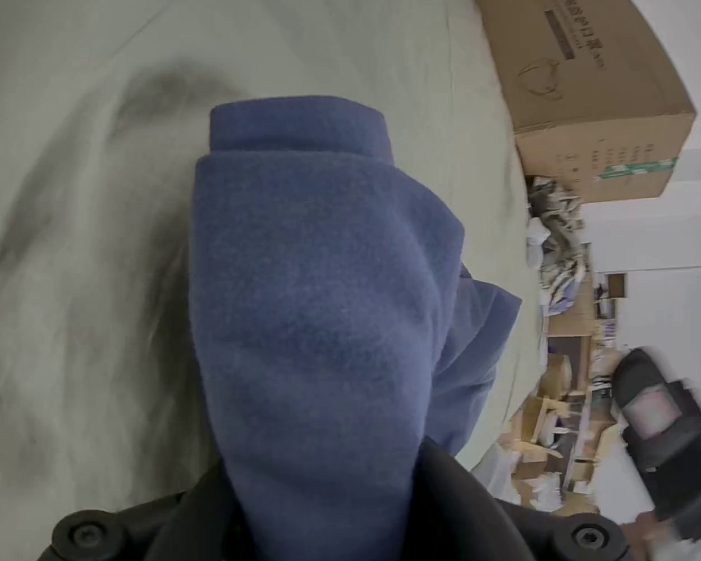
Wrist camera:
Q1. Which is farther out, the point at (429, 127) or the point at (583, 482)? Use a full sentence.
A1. Between the point at (429, 127) and the point at (583, 482), the object deeper in the scene is the point at (583, 482).

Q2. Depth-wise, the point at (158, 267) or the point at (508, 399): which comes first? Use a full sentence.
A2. Of the point at (158, 267) and the point at (508, 399), the lower depth value goes to the point at (158, 267).

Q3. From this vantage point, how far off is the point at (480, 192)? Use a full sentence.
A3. The z-distance from the camera to the point at (480, 192) is 35 cm.

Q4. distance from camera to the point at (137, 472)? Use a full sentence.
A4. The point at (137, 472) has a depth from the camera of 8 cm.

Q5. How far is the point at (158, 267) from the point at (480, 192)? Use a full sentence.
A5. The real-world distance between the point at (158, 267) and the point at (480, 192) is approximately 36 cm.

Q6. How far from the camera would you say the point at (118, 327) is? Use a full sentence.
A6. The camera is separated from the point at (118, 327) by 8 cm.

